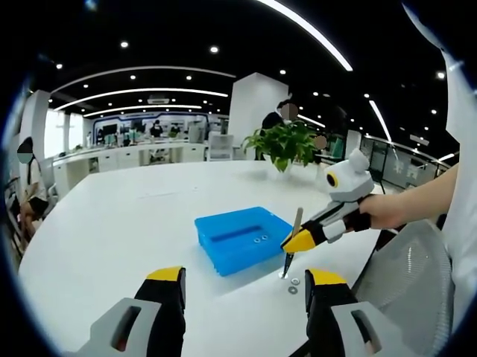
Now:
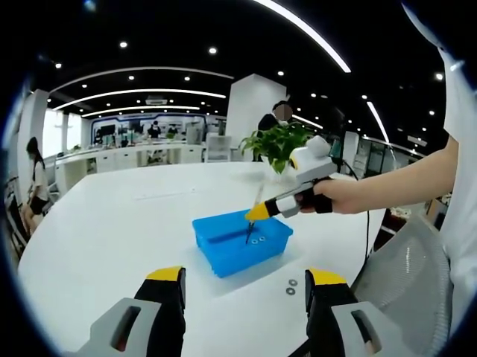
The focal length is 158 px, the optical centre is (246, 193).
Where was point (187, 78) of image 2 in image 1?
[189, 77]
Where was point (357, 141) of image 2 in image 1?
[359, 140]
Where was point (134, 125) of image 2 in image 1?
[136, 124]
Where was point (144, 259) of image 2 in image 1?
[147, 257]
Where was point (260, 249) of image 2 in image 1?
[262, 248]
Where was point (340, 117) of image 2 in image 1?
[343, 115]
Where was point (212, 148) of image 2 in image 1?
[215, 147]
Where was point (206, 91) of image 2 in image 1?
[208, 90]
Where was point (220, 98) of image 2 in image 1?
[223, 97]
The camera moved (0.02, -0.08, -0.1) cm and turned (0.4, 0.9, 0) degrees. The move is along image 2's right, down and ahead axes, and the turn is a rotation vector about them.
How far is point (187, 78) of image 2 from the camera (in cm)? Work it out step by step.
Match in image 1: (189, 77)
Lens distortion: too large to triangulate
Estimated depth: about 303.0 cm
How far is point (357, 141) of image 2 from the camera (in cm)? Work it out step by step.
Match in image 1: (359, 140)
Lens distortion: too large to triangulate
Estimated depth: about 407.5 cm
